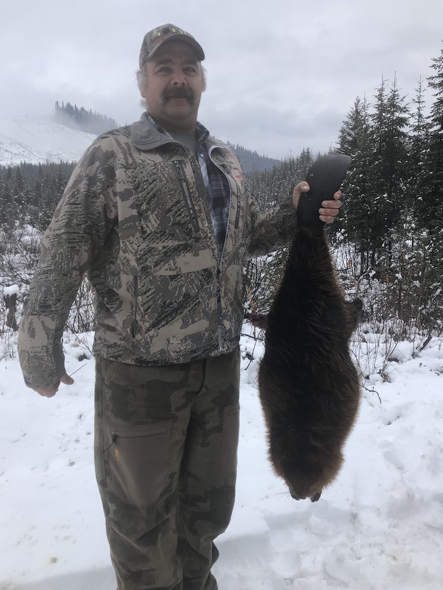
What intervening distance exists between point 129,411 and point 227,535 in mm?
1330

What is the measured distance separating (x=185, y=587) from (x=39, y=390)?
1206mm

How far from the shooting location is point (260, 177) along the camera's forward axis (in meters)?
75.3

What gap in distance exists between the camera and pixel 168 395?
146cm

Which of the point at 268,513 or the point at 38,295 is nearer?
the point at 38,295

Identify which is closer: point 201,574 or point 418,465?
point 201,574

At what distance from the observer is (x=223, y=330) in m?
1.52

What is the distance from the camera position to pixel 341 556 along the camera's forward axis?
2.09 metres

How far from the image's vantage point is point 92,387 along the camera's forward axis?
12.8ft

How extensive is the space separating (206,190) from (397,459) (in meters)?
2.47

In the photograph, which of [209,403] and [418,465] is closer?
[209,403]

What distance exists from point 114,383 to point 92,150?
0.89 metres

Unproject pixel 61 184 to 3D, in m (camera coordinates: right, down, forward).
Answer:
(-19.98, -13.75, 44.86)

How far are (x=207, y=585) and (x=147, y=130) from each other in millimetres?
2128

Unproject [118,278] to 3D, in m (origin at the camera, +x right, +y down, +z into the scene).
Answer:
(-0.38, -0.06, 1.34)

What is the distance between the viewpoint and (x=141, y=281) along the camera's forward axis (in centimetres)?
132

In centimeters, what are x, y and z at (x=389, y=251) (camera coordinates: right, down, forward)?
(521, -133, 1118)

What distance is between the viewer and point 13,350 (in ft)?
16.0

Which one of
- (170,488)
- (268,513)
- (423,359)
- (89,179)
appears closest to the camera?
(89,179)

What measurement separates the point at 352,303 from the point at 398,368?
3.26 m

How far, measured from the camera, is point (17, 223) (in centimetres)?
3082

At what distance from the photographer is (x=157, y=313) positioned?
1.34 m

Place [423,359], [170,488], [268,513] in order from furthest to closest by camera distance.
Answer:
[423,359]
[268,513]
[170,488]
